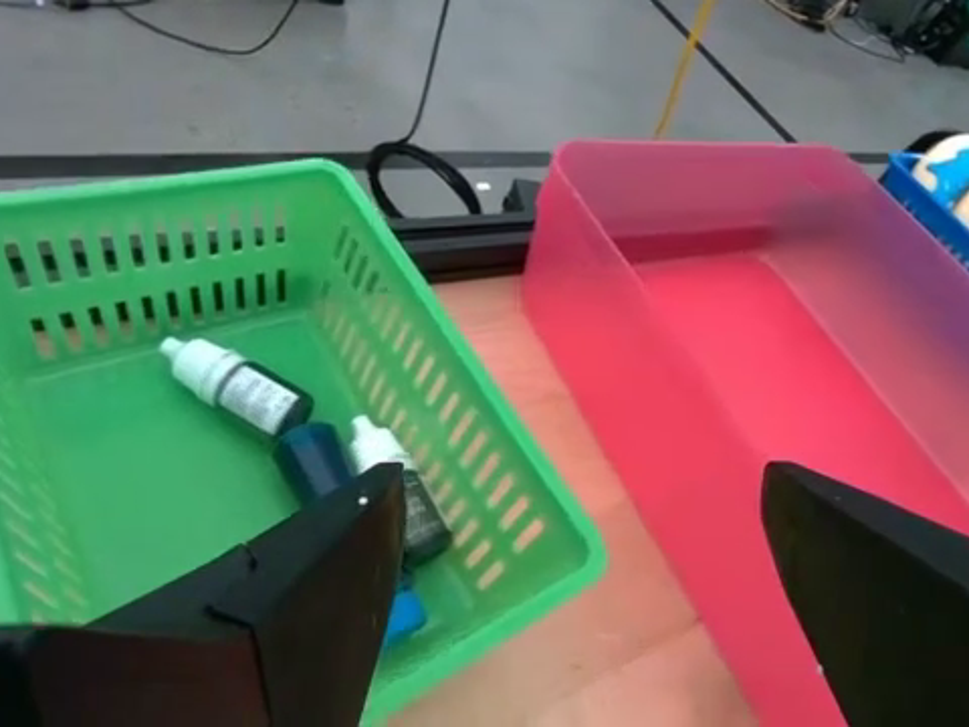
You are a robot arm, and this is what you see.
(1) For alignment with the white cap at column 204, row 362, what lateral step should the arm take?
Solution: 10.5 centimeters to the left
(2) how far ahead along the gripper direction is the white cap at column 204, row 362
Solution: 8.8 centimeters
(3) Is the robot's tool lined up with the white bottle at column 237, row 384, allowing 5 centimeters of error? Answer yes or no.
Solution: no
(4) how far forward along the gripper's axis is the green basket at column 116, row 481 relative to the finger tips
Solution: 6.4 centimeters
(5) if the hand moves 5 centimeters straight ahead, does it still fall short of the white bottle at column 237, row 384
Answer yes or no.
Solution: yes
(6) Which way should I jog the tool to line it up with the green basket, left or right?
Solution: left
